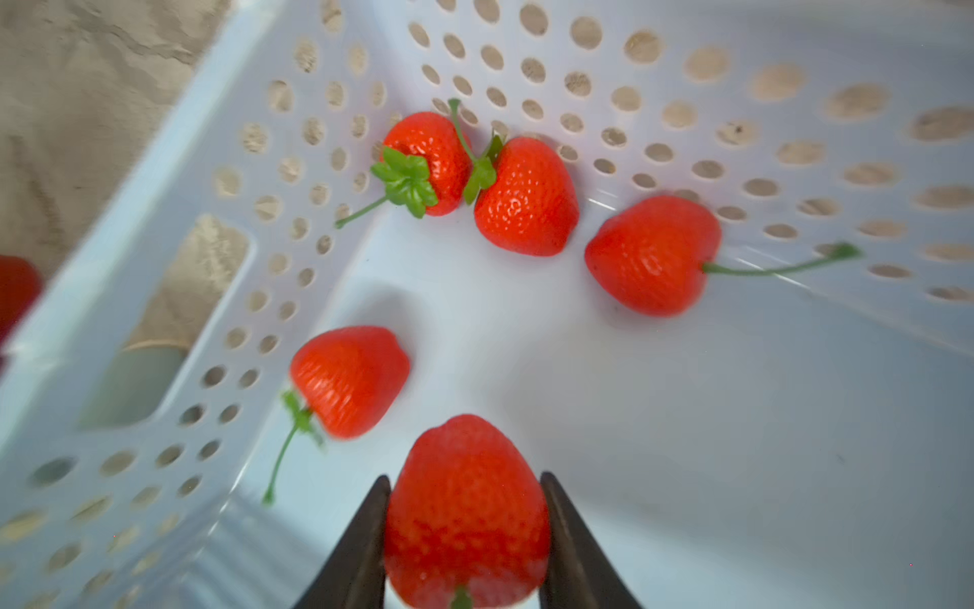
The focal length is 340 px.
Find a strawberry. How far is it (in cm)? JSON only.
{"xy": [468, 529], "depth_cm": 6.8}
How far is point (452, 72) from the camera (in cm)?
12.5
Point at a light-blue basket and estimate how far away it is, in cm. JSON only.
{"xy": [752, 436], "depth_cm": 11.9}
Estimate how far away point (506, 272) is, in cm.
14.6
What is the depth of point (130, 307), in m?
0.092
